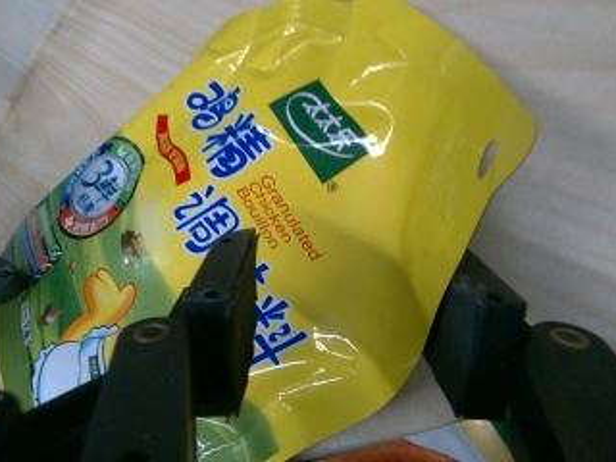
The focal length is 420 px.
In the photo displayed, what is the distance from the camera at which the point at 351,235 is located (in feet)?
0.39

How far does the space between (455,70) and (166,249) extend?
0.10 m

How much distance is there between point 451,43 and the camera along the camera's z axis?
0.396ft

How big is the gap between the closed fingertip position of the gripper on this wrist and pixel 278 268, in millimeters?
16

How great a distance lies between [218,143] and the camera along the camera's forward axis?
5.34 inches

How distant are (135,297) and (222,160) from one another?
0.05 metres

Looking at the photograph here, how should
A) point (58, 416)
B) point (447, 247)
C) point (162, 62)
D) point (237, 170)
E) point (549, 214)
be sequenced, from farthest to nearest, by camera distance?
point (162, 62)
point (237, 170)
point (549, 214)
point (447, 247)
point (58, 416)

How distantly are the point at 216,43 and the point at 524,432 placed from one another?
0.15m

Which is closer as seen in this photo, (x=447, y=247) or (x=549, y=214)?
(x=447, y=247)

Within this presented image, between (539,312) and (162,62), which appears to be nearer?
(539,312)

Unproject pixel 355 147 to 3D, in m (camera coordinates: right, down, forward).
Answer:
(0.014, -0.024, 0.123)

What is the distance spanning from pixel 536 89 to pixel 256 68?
8.5 centimetres

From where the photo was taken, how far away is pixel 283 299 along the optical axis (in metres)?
0.12

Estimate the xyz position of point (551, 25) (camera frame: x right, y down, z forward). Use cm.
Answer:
(6.9, -5.8, 12.1)

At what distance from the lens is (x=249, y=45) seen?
147 millimetres

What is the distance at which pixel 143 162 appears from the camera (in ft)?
0.49

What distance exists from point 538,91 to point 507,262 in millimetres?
49

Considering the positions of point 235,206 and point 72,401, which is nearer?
point 72,401

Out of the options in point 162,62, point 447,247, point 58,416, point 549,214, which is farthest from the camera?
point 162,62

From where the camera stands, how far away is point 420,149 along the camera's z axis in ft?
0.38

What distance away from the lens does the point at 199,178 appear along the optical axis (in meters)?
0.13

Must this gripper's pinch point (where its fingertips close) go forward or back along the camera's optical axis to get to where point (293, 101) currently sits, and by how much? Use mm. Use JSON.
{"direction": "forward", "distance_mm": 19}

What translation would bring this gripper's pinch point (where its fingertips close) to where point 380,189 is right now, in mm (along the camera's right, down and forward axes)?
(16, -20, 5)

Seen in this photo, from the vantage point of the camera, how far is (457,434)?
10.5 centimetres

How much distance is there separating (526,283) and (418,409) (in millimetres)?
43

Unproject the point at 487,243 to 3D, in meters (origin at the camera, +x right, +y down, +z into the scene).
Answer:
(0.048, 0.003, 0.114)

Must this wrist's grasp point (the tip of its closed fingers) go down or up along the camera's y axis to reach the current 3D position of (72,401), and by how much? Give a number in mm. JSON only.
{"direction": "down", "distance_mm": 17}
